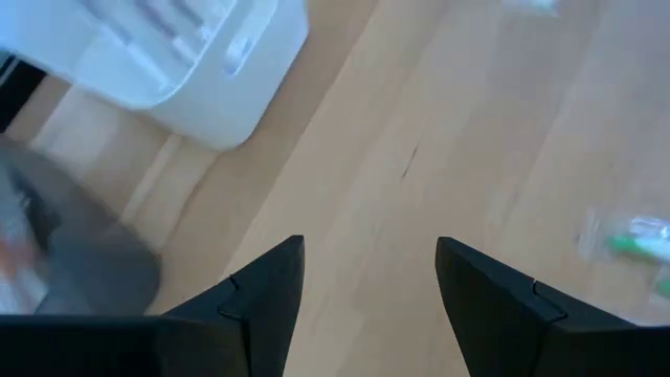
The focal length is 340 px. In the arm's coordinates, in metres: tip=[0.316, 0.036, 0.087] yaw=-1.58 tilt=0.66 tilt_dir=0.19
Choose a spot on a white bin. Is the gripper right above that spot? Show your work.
White bin: pixel (148, 45)
Spot straight below the gripper: (380, 271)
Gap right in the picture ≈ -0.151 m
Gap up in the picture ≈ 0.151 m
Picture right, in the arm's axes = (cos(yaw), sin(yaw)) = (cos(-1.58), sin(-1.58)) = (-0.009, -1.000)
Picture up, in the arm's axes = (-sin(yaw), cos(yaw)) = (1.000, -0.009)
Move = gap right × picture right + gap up × picture up = -0.151 × (-0.009, -1.000) + 0.151 × (1.000, -0.009) = (0.152, 0.150) m
Goal = tip + move = (0.316, 0.036) + (0.152, 0.150) = (0.468, 0.186) m
Length of the move = √(0.152² + 0.150²) = 0.214 m
Lined up (within 0.02 m)? 0.214 ≥ 0.02, so no
